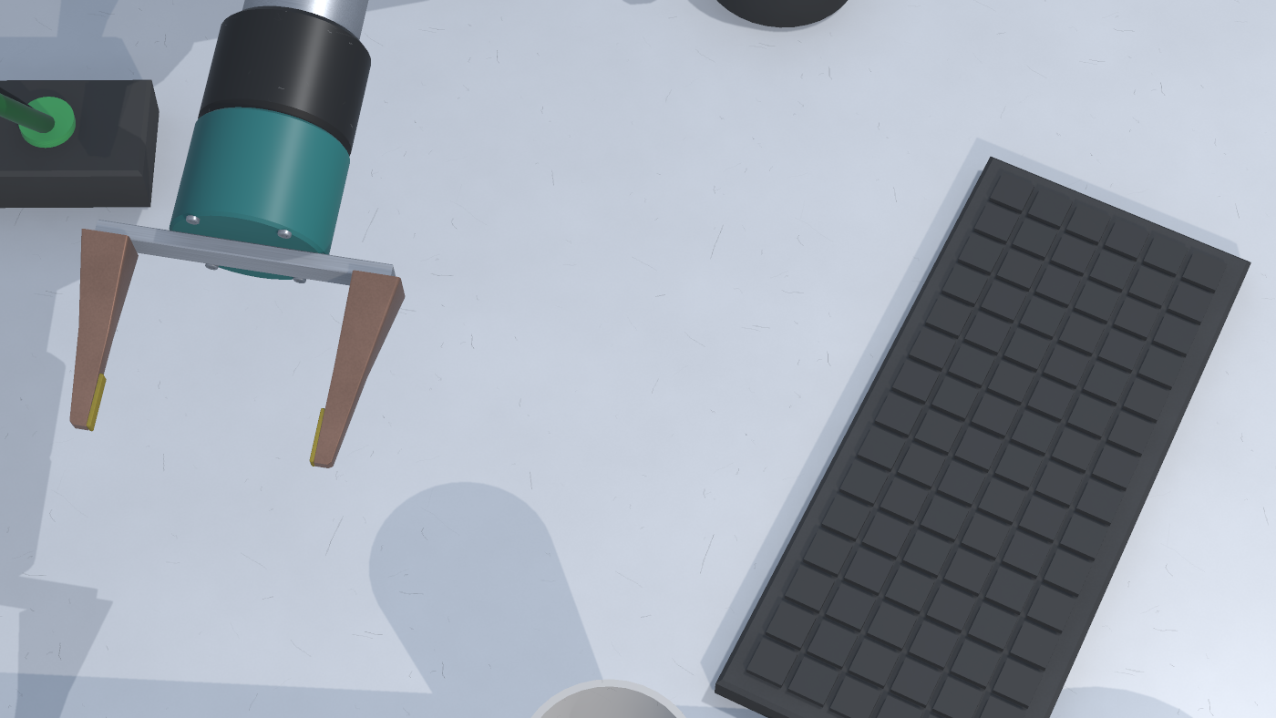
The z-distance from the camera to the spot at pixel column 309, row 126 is 92.9 cm.
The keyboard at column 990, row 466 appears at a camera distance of 110.4 cm.
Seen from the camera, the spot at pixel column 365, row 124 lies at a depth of 120.9 cm.
